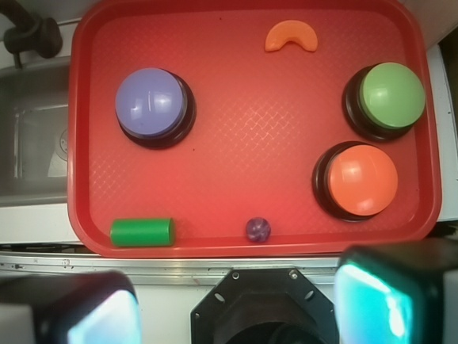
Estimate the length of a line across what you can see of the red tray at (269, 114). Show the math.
Actual size ≈ 40.4 cm
Opposite edges: (70, 128), (435, 128)
Size in pixels = 435 − 70 = 365 px
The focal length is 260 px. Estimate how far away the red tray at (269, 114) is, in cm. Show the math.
Depth = focal length × actual size ÷ size in pixels = 260 × 40.4 ÷ 365 = 28.8 cm
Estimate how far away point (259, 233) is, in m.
0.266
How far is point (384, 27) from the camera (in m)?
0.301
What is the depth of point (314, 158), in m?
0.291
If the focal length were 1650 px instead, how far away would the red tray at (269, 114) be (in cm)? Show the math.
Depth = focal length × actual size ÷ size in pixels = 1650 × 40.4 ÷ 365 = 182.6 cm
